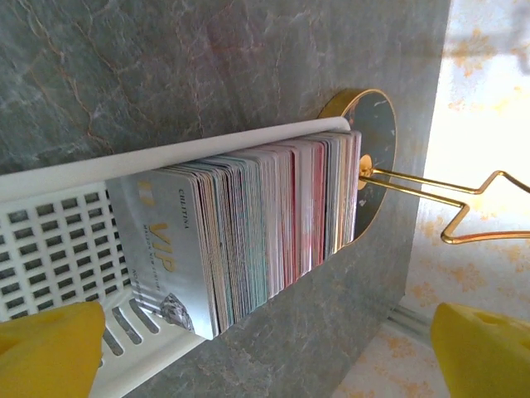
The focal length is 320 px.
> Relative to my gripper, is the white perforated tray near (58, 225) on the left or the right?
Left
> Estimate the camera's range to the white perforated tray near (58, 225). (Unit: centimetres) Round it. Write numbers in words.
Fourteen centimetres
